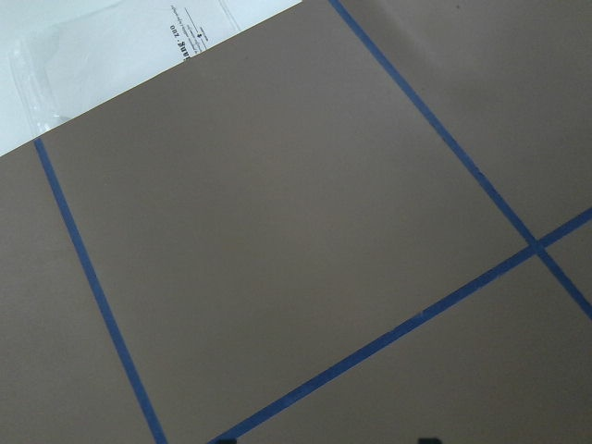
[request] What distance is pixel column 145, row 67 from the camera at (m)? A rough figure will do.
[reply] The camera is separated from pixel column 145, row 67 by 0.54 metres.
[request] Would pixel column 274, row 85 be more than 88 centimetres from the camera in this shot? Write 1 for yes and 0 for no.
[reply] 0
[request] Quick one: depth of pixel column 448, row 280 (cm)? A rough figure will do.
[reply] The range from the camera to pixel column 448, row 280 is 41 centimetres.
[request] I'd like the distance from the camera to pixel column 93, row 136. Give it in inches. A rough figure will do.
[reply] Relative to the camera, pixel column 93, row 136 sits at a depth of 20 inches.
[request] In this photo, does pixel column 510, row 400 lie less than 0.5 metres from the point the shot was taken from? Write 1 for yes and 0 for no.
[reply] 1
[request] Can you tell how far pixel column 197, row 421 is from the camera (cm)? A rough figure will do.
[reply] Pixel column 197, row 421 appears at a camera distance of 39 centimetres.
